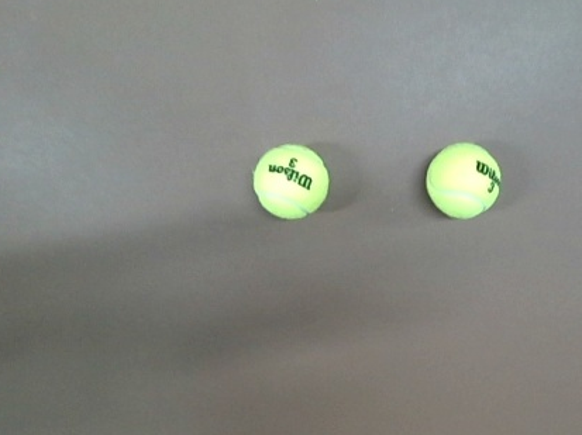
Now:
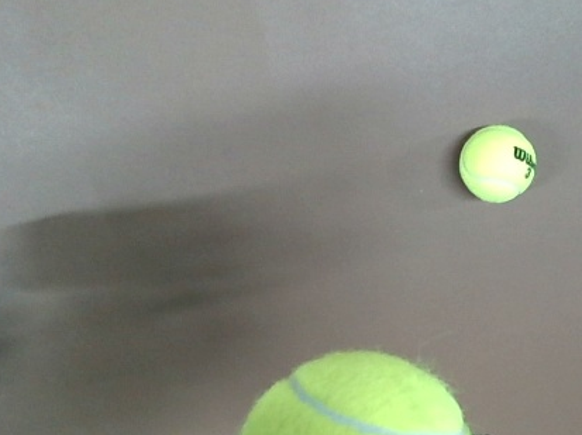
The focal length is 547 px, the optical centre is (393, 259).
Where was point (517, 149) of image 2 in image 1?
[480, 164]
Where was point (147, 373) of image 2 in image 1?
[114, 387]
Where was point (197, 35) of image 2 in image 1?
[184, 56]
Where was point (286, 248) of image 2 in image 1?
[259, 262]
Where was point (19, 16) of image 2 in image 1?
[22, 34]
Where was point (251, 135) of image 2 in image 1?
[229, 150]
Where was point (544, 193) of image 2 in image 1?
[513, 215]
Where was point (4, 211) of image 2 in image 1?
out of view
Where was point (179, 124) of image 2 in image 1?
[162, 138]
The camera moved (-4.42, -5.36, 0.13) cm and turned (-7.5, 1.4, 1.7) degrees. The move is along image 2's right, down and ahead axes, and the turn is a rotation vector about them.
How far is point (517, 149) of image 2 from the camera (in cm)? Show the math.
In image 1: (480, 164)
Lens distortion: small
Corrected for the turn = (480, 164) rotated by (7.5, -1.4, -1.7) degrees = (465, 86)
Shift in y = 86 - 149 = -63 px
Pixels from centre = 86 - 259 = -173 px
Depth = (focal length * move down - pixels from centre * move ahead) / shift = (547 * (-5.36) - (-173) * 0.13) / (-63) = (-2931.92 - (-22.49)) / (-63) = -2909.43 / (-63) = 46.2 cm
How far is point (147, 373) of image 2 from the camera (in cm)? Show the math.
In image 1: (114, 387)
Lens distortion: small
Corrected for the turn = (114, 387) rotated by (7.5, -1.4, -1.7) degrees = (106, 323)
Shift in y = 323 - 373 = -50 px
Pixels from centre = 323 - 259 = 64 px
Depth = (focal length * move down - pixels from centre * move ahead) / shift = (547 * (-5.36) - 64 * 0.13) / (-50) = (-2931.92 - 8.32) / (-50) = -2940.24 / (-50) = 58.8 cm
